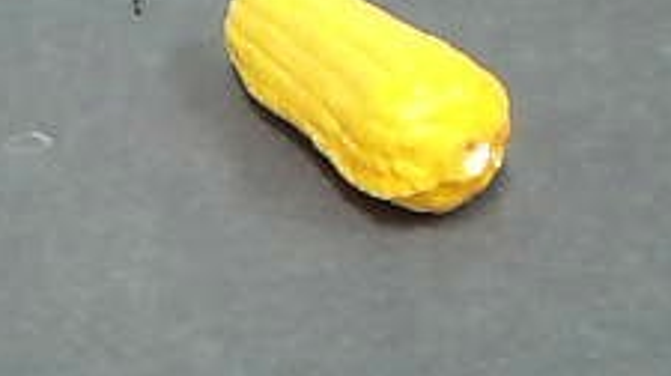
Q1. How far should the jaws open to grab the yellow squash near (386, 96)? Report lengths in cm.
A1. Roughly 4.5 centimeters

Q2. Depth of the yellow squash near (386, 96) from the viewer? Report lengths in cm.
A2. Roughly 35.7 centimeters

